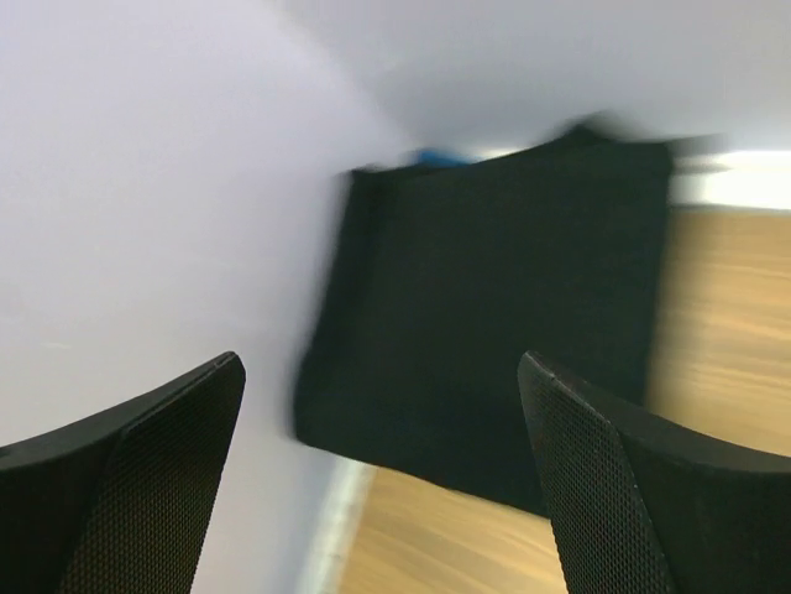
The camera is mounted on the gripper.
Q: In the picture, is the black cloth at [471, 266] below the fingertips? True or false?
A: False.
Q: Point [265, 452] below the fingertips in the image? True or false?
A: True.
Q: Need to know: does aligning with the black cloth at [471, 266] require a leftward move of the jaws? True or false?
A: False.
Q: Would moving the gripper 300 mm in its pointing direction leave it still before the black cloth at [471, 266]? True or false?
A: False.
